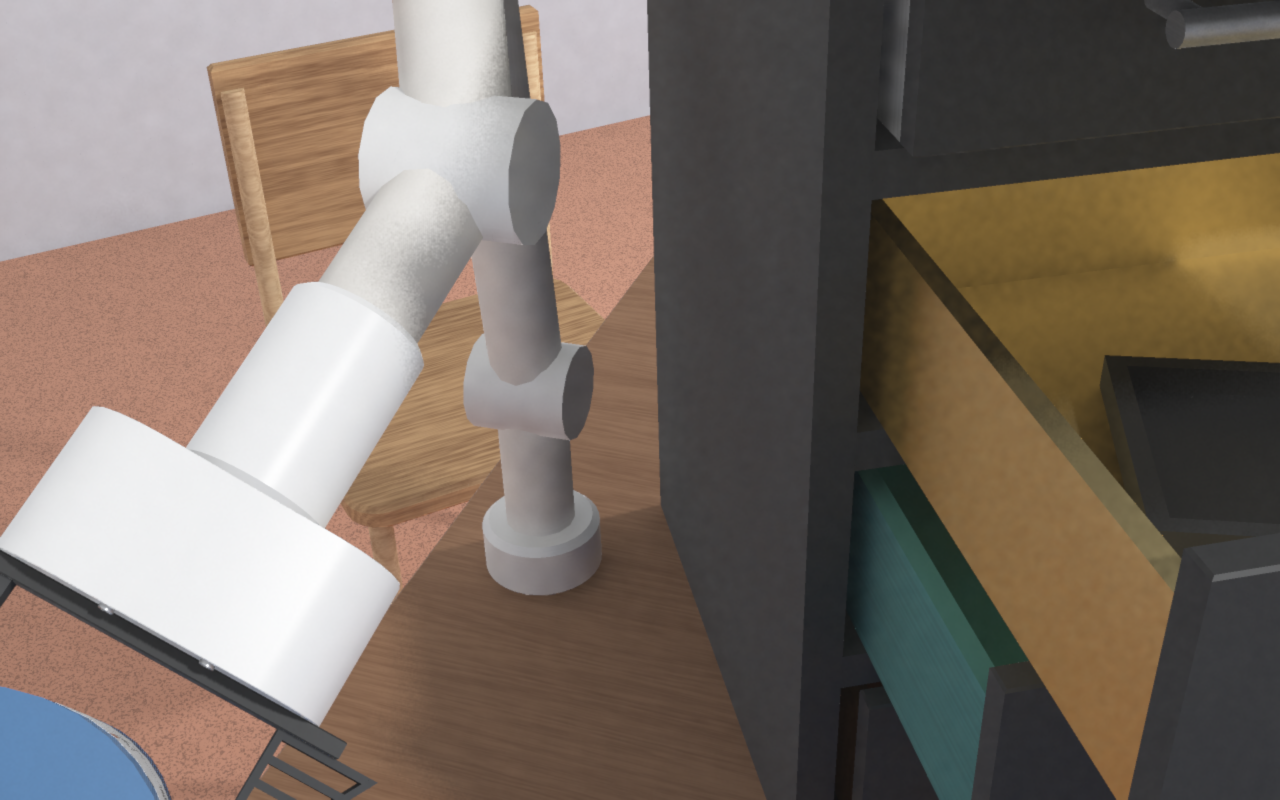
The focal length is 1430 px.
[request] Depth check: is point x=391, y=347 in front of point x=96, y=113 from the camera's point of view?
[reply] yep
[request] distance camera point x=566, y=520
[reply] approximately 816 millimeters
[request] Estimate how far from the lens point x=948, y=611 is.
[reply] approximately 496 millimeters
[request] What is the depth separation between point x=851, y=102 and point x=533, y=577, the farther of the two?
[reply] approximately 356 millimeters
[request] How far is point x=391, y=347 to point x=298, y=493?
[reply] approximately 57 millimeters
[request] point x=298, y=493 further than 230 millimeters from cam
[reply] yep
